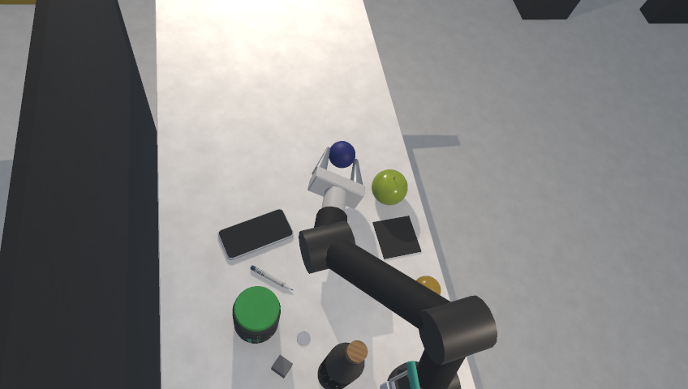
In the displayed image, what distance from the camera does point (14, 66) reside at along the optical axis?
2138 mm

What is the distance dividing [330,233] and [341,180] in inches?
5.93

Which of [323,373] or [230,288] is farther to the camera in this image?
[230,288]

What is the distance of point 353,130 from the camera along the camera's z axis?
1148 millimetres

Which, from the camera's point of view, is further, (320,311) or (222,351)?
(320,311)

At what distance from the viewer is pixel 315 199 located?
1.042m

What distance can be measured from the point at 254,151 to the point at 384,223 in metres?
0.334

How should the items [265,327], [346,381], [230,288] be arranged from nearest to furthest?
[346,381] → [265,327] → [230,288]

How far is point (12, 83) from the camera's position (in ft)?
6.868

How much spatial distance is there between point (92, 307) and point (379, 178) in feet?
2.036

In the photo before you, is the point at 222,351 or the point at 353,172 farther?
the point at 353,172

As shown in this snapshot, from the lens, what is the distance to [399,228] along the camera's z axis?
3.410 feet

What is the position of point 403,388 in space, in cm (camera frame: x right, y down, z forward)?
(10.0, 32.5, 79.7)

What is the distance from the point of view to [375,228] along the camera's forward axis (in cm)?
102.9

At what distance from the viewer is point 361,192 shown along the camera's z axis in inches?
35.93

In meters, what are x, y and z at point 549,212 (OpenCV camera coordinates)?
(0.970, 0.086, 2.247)

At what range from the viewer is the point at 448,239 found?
2088 millimetres

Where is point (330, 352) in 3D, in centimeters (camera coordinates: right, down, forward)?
(-2.1, 25.2, 75.7)

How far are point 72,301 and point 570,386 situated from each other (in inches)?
71.30

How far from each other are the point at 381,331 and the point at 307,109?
0.551m

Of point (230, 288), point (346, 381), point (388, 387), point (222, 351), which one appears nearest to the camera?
point (388, 387)

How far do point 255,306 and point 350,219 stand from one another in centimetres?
31.0

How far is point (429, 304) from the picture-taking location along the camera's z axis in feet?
2.180
